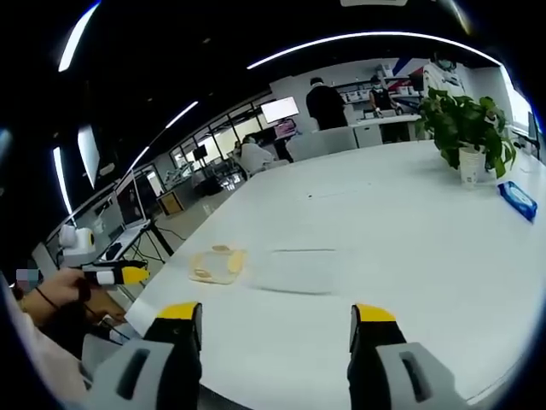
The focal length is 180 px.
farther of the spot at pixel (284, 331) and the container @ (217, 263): the container @ (217, 263)
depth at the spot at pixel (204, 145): 150.3 in
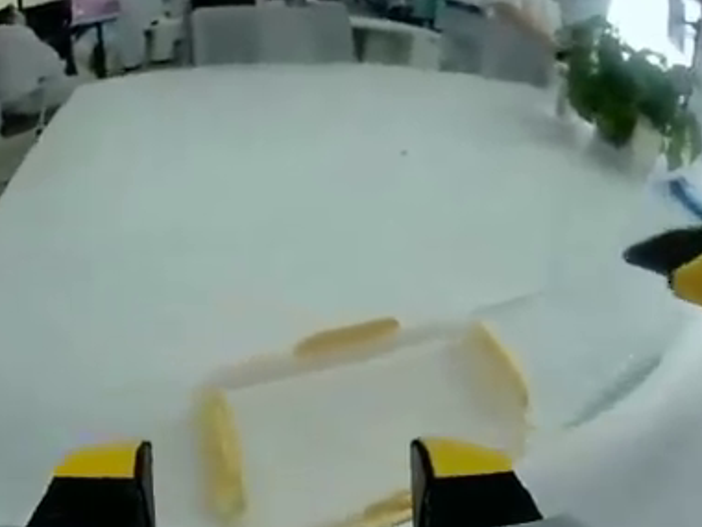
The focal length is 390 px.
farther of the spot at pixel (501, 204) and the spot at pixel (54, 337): the spot at pixel (501, 204)
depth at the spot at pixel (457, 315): 10.8 in
